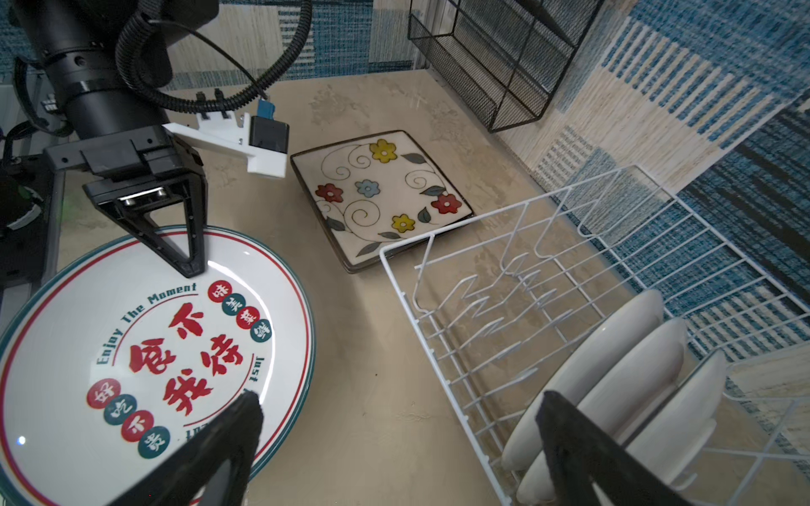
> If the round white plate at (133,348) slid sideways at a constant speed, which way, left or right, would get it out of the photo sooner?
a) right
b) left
b) left
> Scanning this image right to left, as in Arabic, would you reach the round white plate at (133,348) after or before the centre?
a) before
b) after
b) after
